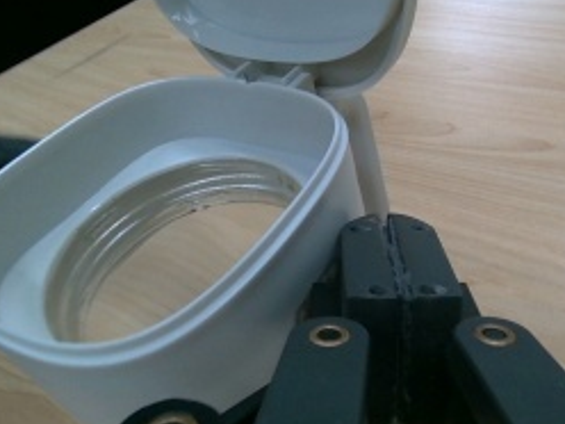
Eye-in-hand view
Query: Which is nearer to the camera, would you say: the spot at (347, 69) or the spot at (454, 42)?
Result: the spot at (347, 69)
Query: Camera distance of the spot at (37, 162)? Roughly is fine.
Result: 0.13 m
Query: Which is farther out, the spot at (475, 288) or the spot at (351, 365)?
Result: the spot at (475, 288)
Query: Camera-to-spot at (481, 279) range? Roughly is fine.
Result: 0.18 m
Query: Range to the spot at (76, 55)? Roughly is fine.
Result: 0.47 m
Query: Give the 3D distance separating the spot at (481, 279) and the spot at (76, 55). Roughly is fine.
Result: 0.42 m
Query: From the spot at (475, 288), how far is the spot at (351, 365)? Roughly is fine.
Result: 0.13 m
